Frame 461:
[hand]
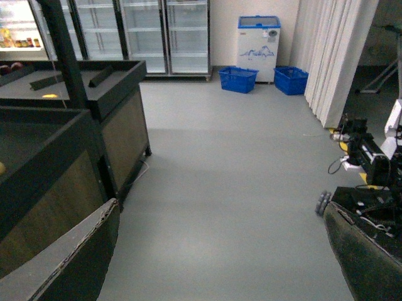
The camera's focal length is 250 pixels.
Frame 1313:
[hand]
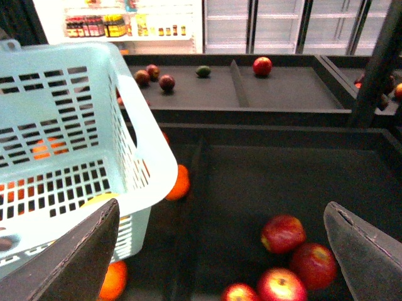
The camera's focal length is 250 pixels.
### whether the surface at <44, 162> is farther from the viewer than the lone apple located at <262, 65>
No

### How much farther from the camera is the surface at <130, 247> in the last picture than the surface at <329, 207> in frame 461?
0.26 metres

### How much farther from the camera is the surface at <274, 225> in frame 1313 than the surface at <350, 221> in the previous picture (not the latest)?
0.42 metres

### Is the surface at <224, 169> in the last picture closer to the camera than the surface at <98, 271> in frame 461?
No

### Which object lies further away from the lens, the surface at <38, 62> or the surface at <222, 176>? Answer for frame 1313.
The surface at <222, 176>

